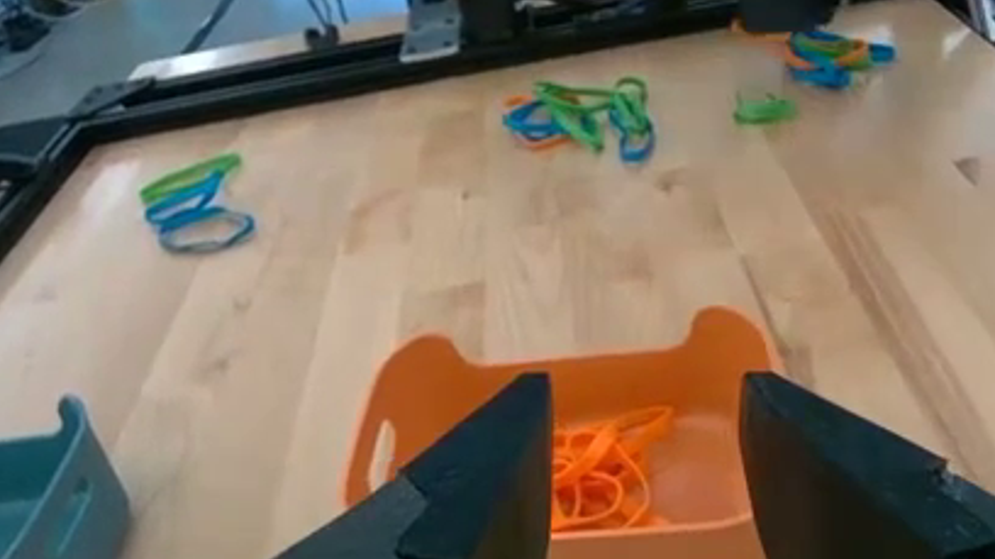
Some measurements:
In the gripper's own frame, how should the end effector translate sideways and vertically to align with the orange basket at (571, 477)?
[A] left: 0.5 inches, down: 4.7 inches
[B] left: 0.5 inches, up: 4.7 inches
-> A
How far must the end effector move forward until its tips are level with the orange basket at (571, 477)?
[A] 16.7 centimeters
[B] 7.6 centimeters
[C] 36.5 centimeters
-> A
